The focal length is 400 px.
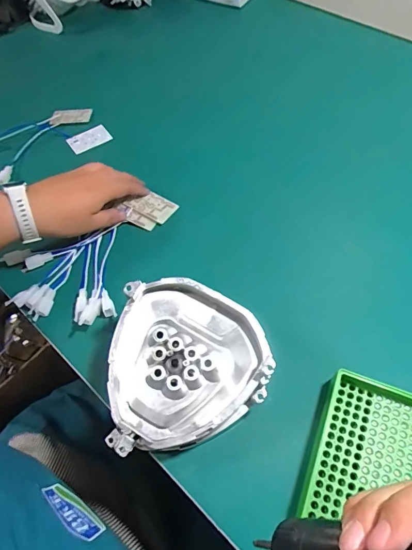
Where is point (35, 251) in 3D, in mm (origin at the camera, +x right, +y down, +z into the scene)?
(-204, -28, 475)

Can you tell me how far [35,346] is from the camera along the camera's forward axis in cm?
67.9

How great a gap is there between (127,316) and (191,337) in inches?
2.42

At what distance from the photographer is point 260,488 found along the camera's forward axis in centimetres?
34.9

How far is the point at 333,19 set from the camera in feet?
2.375

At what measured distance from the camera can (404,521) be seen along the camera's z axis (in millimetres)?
158

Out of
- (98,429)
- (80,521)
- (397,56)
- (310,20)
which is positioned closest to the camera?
(80,521)

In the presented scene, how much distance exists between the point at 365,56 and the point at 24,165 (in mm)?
588

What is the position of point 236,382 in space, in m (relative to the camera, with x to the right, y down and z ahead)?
(0.026, 0.093, 0.344)

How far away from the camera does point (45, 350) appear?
67.7cm

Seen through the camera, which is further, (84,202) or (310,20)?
(310,20)

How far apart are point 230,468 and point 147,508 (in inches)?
7.45

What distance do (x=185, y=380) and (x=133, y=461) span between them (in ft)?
0.839

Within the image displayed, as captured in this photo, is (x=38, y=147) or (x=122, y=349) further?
(x=38, y=147)

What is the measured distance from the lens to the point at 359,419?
1.133ft

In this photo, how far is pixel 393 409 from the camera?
13.65 inches

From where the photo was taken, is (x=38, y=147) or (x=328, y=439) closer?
(x=328, y=439)

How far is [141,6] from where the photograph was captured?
823 mm

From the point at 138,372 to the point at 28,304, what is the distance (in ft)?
0.540

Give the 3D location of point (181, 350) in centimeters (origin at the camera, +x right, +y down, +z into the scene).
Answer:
(-2.1, 6.5, 33.8)

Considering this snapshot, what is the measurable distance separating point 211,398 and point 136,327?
92 mm

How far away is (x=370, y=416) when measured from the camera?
345 millimetres

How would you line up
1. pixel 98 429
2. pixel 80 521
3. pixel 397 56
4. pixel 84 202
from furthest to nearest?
pixel 397 56
pixel 98 429
pixel 84 202
pixel 80 521
